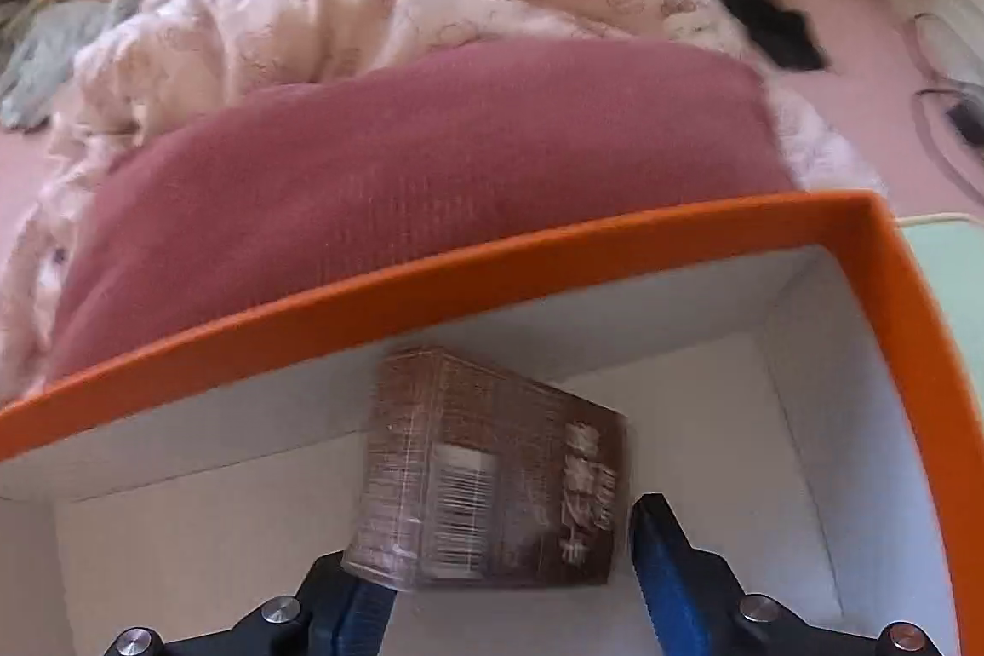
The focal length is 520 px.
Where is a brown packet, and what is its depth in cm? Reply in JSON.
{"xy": [494, 476], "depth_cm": 8.6}
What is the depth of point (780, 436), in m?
0.126
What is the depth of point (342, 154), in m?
0.156
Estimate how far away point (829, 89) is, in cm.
39.9
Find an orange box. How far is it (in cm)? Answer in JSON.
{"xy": [937, 391], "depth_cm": 7.2}
